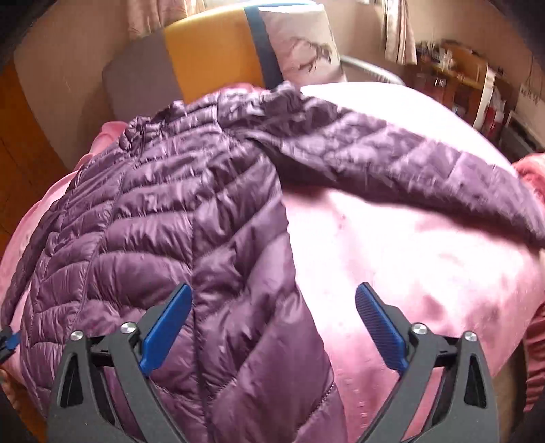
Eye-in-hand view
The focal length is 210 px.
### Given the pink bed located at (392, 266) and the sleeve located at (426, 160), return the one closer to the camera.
the pink bed

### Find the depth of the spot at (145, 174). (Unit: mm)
roughly 221 millimetres

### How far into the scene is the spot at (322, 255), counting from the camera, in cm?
roughly 16.3 centimetres

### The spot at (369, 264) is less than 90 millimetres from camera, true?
no

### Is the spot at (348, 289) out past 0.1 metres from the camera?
yes

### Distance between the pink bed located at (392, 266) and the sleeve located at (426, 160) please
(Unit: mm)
roughly 134 millimetres

